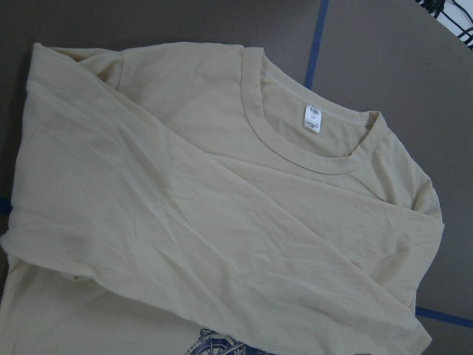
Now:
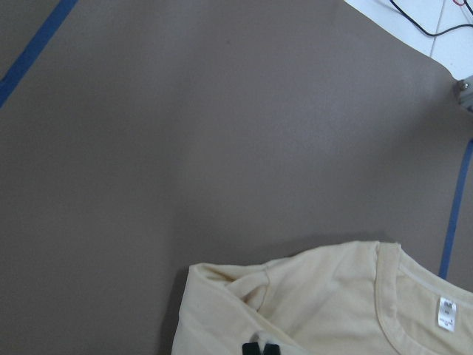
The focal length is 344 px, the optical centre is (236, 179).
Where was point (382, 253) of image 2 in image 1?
[246, 56]
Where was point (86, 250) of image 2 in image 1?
out of view
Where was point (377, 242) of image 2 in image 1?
[240, 46]
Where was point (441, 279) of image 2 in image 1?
[306, 89]
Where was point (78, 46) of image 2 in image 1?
out of view
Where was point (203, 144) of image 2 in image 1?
out of view
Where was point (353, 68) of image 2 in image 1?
out of view
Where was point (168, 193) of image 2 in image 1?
out of view
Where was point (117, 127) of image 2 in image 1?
out of view
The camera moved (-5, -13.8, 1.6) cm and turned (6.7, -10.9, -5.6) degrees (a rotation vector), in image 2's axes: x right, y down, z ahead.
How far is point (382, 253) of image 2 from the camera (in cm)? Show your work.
Match in image 1: (246, 56)
Lens distortion: small
Corrected for the turn = (246, 56) rotated by (-6.7, 10.9, 5.6) degrees = (321, 102)
Disparity in y = 102 − 253 = -151 px
Pixels from centre = 102 − 179 = -77 px
Depth = (focal length × move down − pixels from centre × move ahead) ÷ disparity = (344 × (-13.8) − (-77) × 1.6) ÷ (-151) = (-4747.2 − (-123.2)) ÷ (-151) = -4624 ÷ (-151) = 30.6 cm
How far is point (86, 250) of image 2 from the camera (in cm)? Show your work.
Match in image 1: out of view, so can't triangulate
Depth ≈ 23.3 cm
